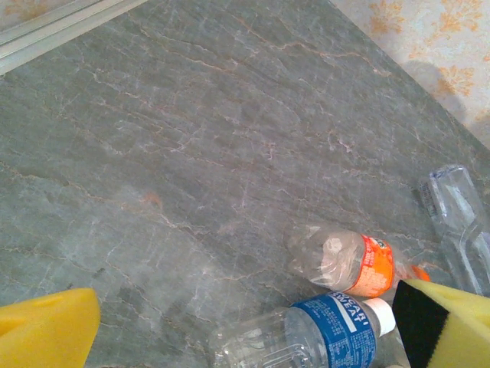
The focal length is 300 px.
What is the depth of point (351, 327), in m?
0.23
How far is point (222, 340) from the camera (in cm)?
24.6
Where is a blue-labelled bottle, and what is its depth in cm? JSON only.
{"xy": [331, 330], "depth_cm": 22.1}
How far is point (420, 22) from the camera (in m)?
0.43
